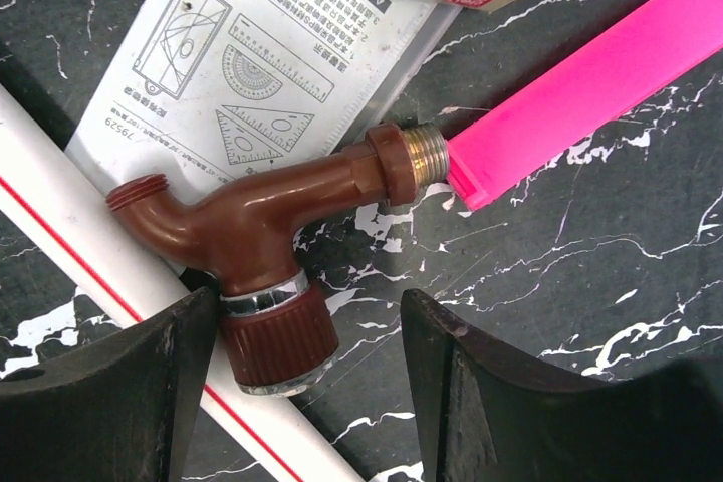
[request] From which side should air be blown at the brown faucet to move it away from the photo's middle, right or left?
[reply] right
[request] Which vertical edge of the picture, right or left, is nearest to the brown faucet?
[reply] left
